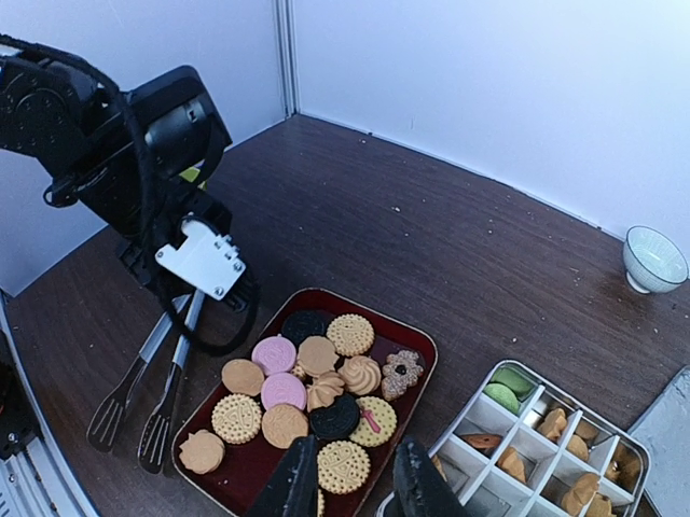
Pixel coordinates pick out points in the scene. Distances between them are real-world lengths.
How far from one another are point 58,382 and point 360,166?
55.5cm

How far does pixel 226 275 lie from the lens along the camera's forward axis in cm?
28.8

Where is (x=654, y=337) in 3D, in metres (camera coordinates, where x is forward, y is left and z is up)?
(0.356, -0.400, -0.108)

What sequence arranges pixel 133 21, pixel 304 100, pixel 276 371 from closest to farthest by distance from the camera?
1. pixel 276 371
2. pixel 133 21
3. pixel 304 100

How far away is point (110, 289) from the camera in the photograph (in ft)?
1.37

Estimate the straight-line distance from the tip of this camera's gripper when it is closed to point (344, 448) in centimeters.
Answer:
21.7

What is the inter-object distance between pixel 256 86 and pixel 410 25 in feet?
1.16

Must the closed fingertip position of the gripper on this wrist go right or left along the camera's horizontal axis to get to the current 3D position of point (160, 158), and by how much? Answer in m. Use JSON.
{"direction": "left", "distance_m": 0.131}

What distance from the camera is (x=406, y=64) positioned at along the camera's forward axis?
587 millimetres

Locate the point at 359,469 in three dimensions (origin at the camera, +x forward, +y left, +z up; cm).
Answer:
(26.8, -0.7, -17.6)

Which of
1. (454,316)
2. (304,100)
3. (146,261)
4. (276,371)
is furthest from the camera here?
(304,100)

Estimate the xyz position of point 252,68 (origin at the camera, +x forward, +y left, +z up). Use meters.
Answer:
(0.680, 0.205, 0.393)

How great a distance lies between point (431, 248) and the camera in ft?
1.54

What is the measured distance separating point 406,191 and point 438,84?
0.21 m

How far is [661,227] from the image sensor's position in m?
0.45

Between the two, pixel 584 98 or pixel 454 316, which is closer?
pixel 454 316

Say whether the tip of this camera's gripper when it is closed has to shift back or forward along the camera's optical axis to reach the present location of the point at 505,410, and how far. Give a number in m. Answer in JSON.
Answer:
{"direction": "forward", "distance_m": 0.172}

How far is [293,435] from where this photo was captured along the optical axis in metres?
0.29

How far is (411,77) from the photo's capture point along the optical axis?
0.60 meters

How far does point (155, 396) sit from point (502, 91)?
2.077 ft

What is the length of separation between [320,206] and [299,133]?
254 millimetres

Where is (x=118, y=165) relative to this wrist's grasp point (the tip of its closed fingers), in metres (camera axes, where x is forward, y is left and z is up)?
(0.117, 0.160, 0.116)

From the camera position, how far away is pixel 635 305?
0.40 m

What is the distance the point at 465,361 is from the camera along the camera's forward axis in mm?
353

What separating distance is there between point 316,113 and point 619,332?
0.73 m

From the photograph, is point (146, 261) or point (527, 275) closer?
point (146, 261)

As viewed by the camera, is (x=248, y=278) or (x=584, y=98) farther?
(x=584, y=98)
